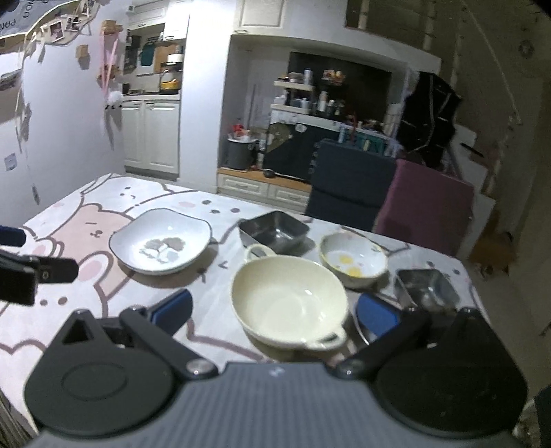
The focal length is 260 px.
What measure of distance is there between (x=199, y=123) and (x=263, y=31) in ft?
3.337

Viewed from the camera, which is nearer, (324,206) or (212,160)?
(324,206)

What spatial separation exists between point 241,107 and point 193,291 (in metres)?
2.377

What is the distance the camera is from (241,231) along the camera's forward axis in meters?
0.525

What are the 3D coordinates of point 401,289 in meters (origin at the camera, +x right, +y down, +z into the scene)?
(0.242, 0.105, 0.445)

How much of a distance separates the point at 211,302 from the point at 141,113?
2632 millimetres

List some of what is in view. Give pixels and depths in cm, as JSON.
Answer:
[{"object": "square steel dish", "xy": [274, 231], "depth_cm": 59.9}, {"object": "cream two-handled bowl", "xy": [289, 302], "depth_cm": 44.8}]

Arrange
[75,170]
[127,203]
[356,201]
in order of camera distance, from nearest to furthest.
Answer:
[127,203] → [75,170] → [356,201]

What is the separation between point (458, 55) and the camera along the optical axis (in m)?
1.260

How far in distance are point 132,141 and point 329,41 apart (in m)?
2.264

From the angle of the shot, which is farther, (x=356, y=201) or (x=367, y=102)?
(x=367, y=102)

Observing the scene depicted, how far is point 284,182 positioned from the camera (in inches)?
90.26

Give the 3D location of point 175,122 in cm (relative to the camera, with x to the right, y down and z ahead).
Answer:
(-98.5, -110.1, 221.7)

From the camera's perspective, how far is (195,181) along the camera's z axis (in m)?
2.475

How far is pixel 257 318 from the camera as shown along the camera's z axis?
1.331 feet

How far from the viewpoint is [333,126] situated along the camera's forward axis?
195.8cm

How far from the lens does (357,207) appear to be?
1283 mm

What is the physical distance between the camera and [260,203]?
2420mm
